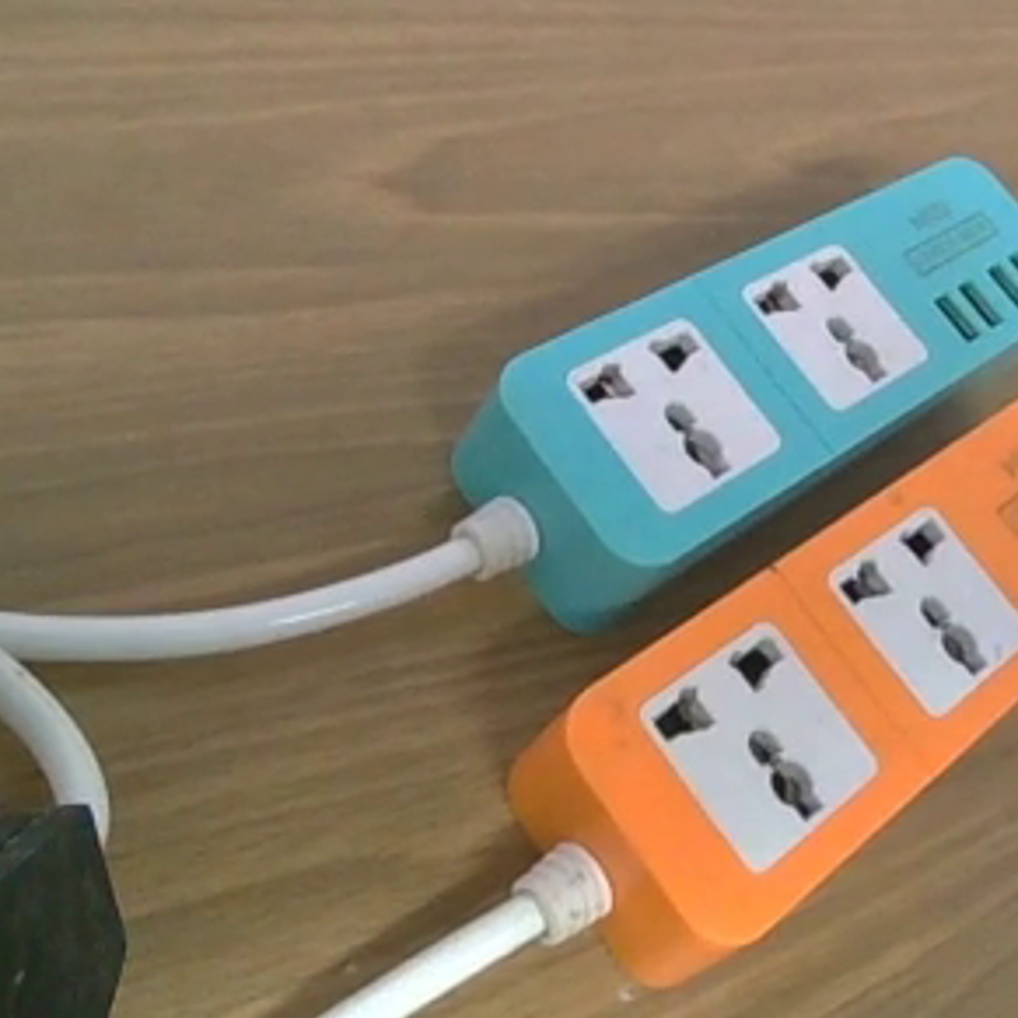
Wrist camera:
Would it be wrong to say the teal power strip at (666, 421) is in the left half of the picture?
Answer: yes
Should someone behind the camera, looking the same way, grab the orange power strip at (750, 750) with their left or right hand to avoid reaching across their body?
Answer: right
